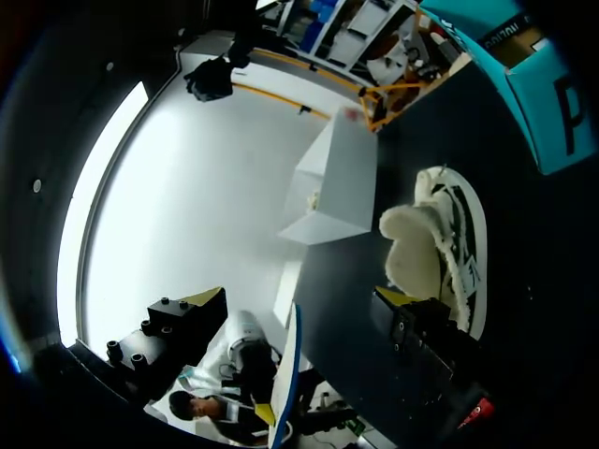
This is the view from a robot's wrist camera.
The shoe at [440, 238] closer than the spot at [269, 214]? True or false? true
